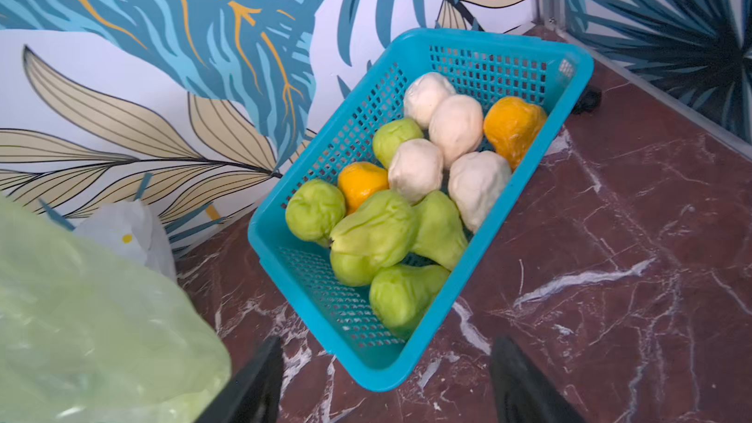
Q1. Which side of the frame, right or left, is free of the teal basket at (492,65)?
A1. left

Q2. Which direction, left or right, in the camera's frame, would you tell someone to slide the gripper so it sits level with the green pear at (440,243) side to side?
A2. right

Q3. To bring the teal basket at (492,65) to the middle of the view, should the viewport pan right or left?
A3. right

